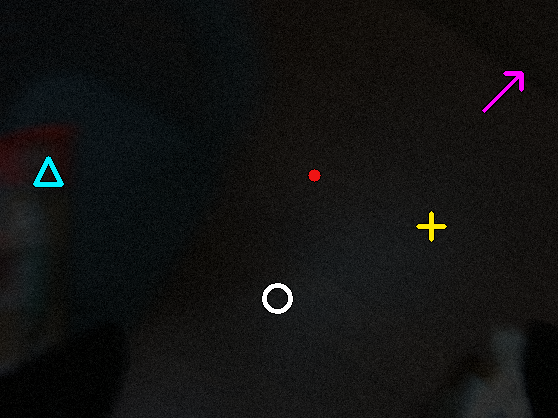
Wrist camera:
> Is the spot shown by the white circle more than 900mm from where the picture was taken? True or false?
false
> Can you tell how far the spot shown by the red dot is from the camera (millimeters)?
~473mm
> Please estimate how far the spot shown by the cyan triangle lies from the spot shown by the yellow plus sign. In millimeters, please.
~445mm
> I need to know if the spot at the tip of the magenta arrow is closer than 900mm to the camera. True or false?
true
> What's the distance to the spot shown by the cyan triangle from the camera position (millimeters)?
~417mm
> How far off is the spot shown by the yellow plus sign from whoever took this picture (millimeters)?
~472mm
